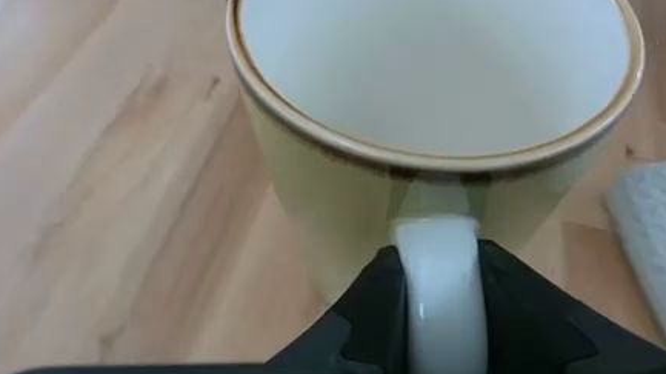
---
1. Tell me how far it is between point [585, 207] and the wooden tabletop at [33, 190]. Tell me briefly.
The distance is about 9.7 inches.
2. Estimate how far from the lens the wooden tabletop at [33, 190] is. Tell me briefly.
Close to 9.2 inches.
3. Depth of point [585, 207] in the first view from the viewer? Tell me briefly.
Looks like 8.5 inches.
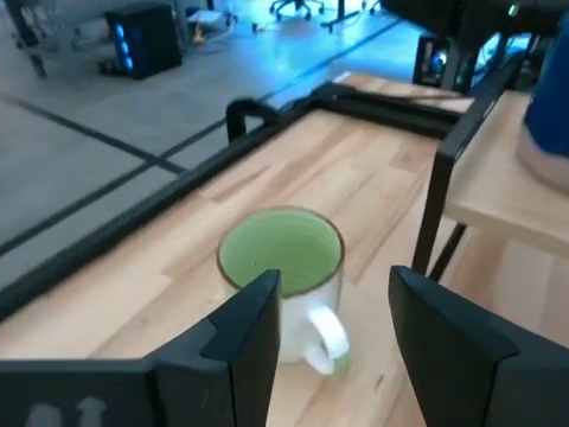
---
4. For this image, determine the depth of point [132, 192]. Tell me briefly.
I'd say 78.9 inches.
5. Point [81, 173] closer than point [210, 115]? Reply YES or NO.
YES
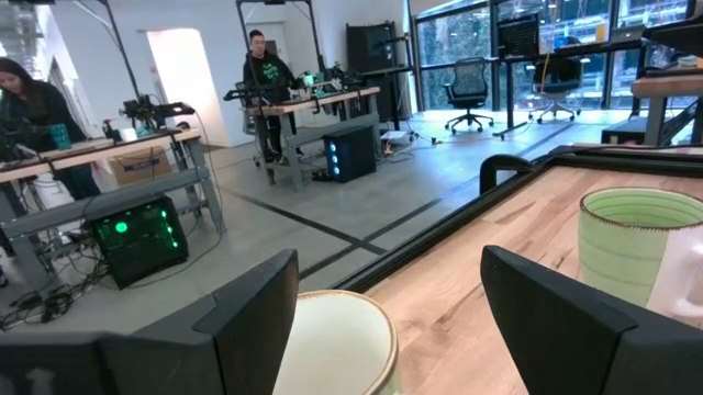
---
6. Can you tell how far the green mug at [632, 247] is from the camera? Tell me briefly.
It's about 10.8 inches away.
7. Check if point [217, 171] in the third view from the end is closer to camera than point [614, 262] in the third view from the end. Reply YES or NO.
NO
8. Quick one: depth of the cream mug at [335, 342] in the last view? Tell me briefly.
7.3 inches, roughly.
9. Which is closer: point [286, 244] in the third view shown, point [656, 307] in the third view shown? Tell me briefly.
That would be point [656, 307] in the third view shown.
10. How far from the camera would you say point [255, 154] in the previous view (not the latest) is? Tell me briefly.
Approximately 22.3 inches.
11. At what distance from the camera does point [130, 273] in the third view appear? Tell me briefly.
That's 91.9 inches.
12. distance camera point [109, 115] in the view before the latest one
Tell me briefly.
I'd estimate 108.5 inches.
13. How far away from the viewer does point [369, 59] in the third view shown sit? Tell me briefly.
About 196.4 inches.
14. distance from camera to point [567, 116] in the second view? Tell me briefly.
It's 8.1 inches away.
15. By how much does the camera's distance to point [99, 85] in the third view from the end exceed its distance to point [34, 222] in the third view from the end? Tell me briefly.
That's about 1.9 inches.
